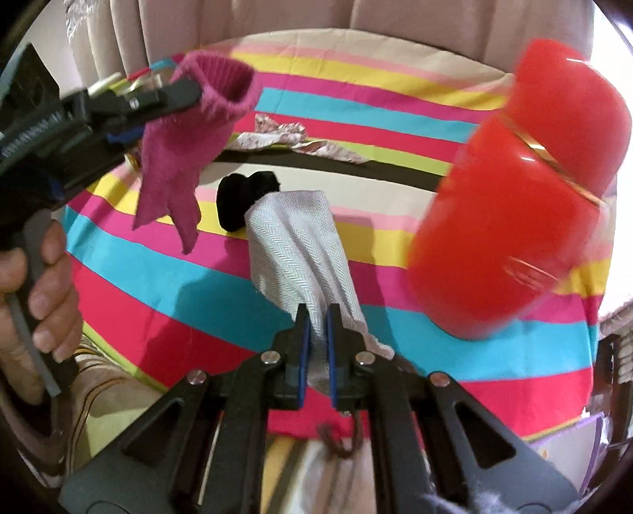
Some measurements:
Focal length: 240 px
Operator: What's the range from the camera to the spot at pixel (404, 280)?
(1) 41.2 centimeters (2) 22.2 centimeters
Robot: 2
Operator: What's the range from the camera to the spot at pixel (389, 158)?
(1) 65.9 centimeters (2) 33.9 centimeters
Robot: 2
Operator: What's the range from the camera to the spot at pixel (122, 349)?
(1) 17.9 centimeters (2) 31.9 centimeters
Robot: 1
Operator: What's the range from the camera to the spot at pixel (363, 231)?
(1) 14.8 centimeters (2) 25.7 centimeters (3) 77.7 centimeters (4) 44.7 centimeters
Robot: 2
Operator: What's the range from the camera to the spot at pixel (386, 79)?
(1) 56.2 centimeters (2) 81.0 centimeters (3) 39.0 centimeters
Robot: 3
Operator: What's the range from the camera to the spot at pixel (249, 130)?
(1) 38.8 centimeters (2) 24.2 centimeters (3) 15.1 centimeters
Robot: 1
